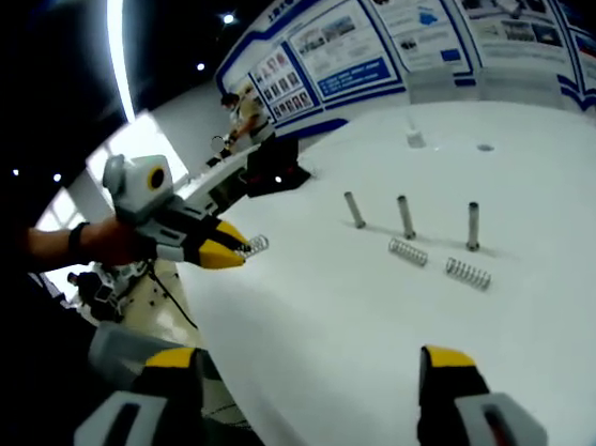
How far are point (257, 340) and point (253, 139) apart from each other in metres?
2.445

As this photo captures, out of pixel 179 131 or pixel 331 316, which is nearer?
pixel 331 316

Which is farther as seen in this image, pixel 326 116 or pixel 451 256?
pixel 326 116

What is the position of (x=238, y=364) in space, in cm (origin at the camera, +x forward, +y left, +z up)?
(22.5, 7.5, -16.7)

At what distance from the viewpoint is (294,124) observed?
3.358m

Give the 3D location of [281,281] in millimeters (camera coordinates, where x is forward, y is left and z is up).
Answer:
(313, 24, -84)

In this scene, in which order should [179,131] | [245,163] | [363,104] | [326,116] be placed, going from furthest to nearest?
[179,131]
[326,116]
[363,104]
[245,163]

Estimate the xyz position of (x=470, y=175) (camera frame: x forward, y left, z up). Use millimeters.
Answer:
(291, -286, 88)

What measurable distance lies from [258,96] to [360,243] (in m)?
3.924

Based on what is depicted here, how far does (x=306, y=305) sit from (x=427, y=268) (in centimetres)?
14.7

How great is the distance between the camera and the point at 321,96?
2.611 m

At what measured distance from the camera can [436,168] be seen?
35.6 cm

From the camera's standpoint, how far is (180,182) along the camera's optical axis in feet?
12.691

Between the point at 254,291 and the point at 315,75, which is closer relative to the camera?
the point at 254,291

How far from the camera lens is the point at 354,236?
1.038 ft

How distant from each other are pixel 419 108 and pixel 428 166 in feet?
2.056

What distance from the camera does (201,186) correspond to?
186.5 cm

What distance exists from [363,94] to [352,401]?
2693mm

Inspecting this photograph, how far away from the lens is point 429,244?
23.5cm

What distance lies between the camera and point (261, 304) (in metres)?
0.294

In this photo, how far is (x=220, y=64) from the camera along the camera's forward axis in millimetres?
3397

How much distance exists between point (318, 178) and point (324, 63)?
242.5 cm

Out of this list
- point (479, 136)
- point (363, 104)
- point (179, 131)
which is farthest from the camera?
point (179, 131)
